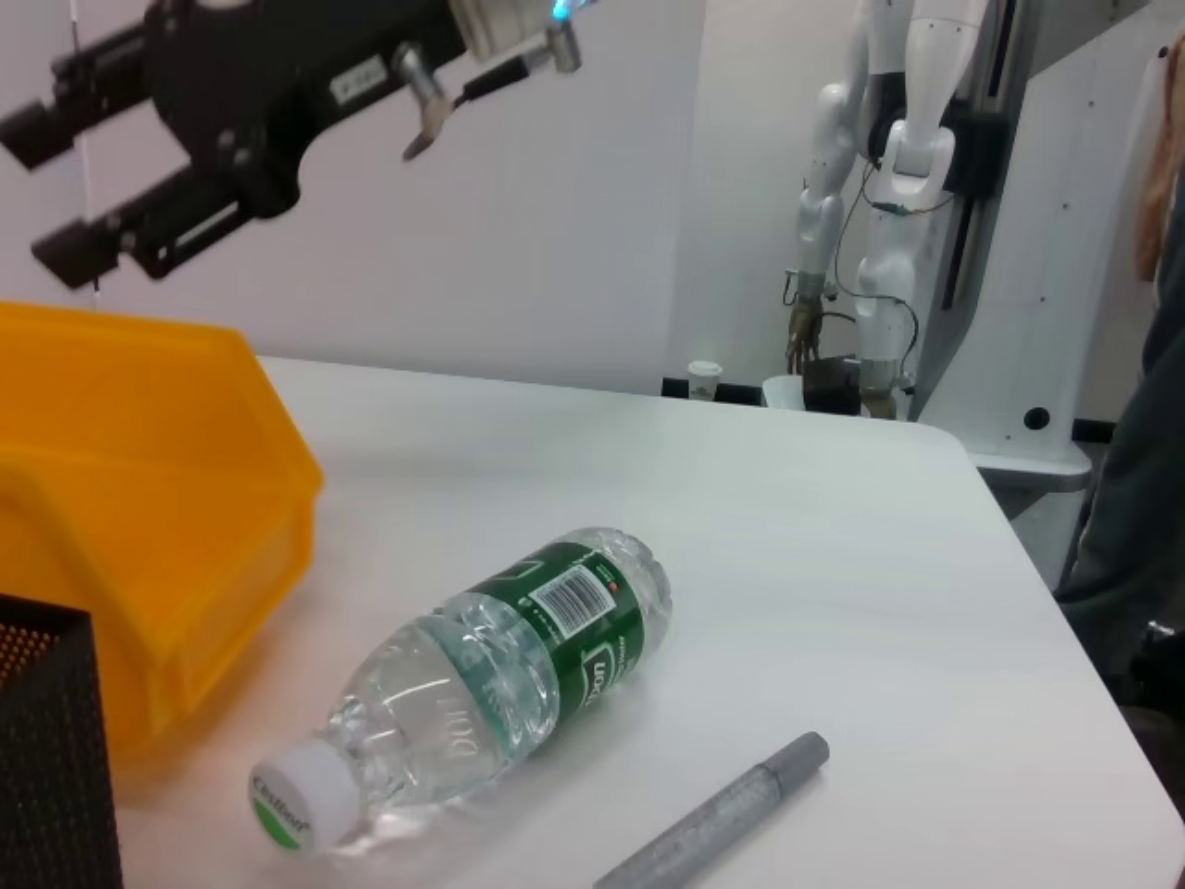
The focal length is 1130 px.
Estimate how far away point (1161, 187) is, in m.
2.325
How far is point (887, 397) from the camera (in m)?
1.909
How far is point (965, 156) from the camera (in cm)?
190.8
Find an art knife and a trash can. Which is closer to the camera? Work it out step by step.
Art knife: pixel (723, 815), depth ≈ 36.7 cm
Trash can: pixel (150, 538), depth ≈ 47.5 cm
Comparison: 36.7 < 47.5
Closer to the camera: art knife
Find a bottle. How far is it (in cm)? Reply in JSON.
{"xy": [484, 676], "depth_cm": 36.2}
